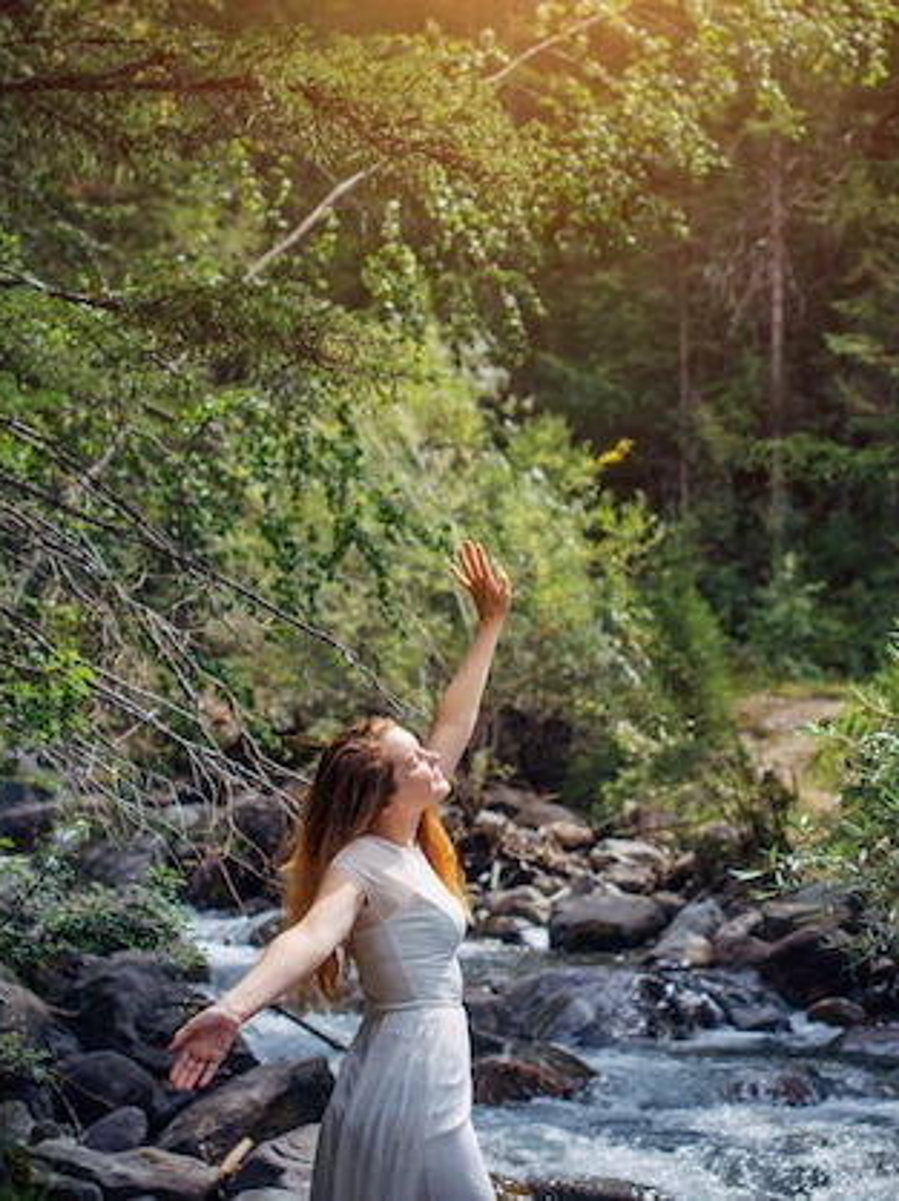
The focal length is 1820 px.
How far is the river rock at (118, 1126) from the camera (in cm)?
867.2
